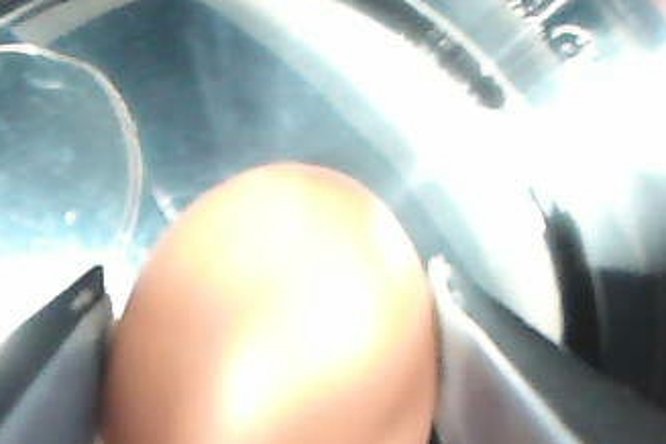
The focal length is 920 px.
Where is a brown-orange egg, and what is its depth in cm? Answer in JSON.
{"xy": [267, 377], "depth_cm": 10.6}
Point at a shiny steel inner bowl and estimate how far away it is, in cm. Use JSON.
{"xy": [11, 135], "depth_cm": 17.8}
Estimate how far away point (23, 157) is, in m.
0.18
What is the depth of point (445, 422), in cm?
12.8
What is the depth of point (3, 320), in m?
0.17
